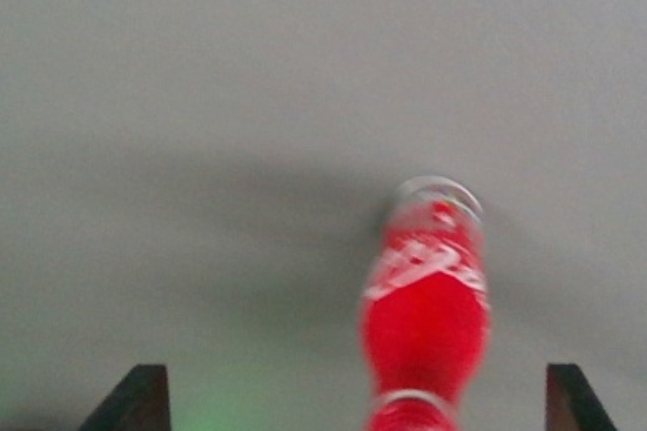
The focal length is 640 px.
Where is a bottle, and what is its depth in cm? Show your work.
Pixel: (424, 307)
Edge pixels: (363, 341), (486, 341)
Size in the image = 486 - 363 = 123 px
Real size ≈ 4.6 cm
Distance from the camera = focal length * real size / size in the image = 640 * 4.6 / 123 = 23.9 cm
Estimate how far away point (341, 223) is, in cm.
36.7
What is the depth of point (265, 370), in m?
0.399
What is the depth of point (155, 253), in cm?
38.2
